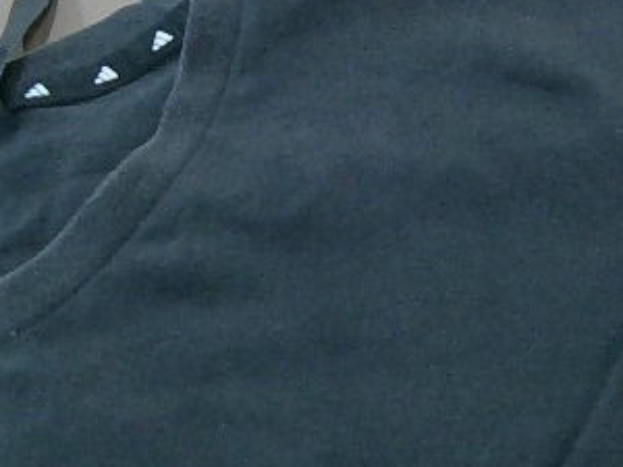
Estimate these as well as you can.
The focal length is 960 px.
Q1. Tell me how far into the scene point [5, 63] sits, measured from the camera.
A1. 27.8 cm

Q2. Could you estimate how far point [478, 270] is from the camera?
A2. 22.0 cm

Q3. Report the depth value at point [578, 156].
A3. 22.5 cm

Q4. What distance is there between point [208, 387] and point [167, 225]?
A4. 4.6 cm

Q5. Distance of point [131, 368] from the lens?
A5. 23.6 cm

